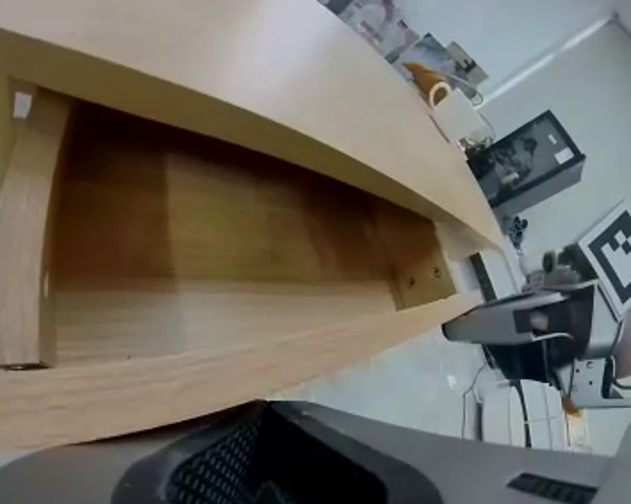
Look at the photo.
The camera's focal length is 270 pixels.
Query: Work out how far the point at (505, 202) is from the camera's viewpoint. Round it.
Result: 1.72m
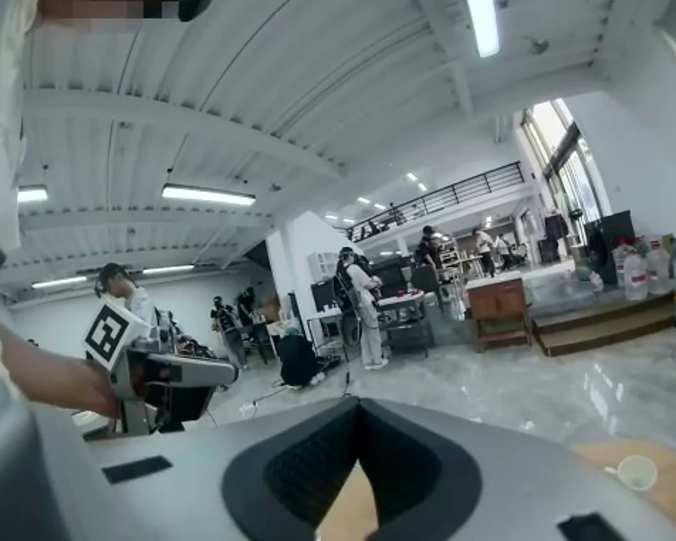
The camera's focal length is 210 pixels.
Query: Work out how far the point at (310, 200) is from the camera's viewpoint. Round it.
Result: 4.02m
